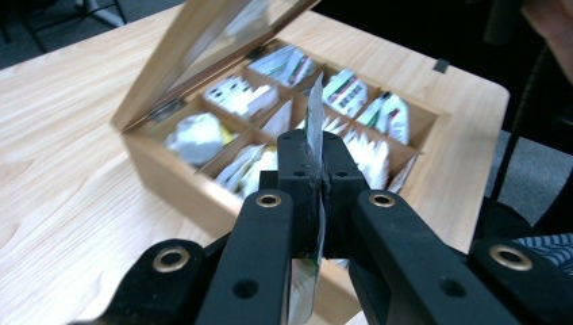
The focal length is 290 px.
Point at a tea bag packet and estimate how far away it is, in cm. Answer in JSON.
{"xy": [345, 95], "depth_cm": 31.3}
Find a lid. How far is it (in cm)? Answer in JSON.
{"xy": [189, 44], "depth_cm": 16.2}
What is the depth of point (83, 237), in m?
0.259
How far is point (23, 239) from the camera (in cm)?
25.3
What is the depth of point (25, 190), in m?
0.283
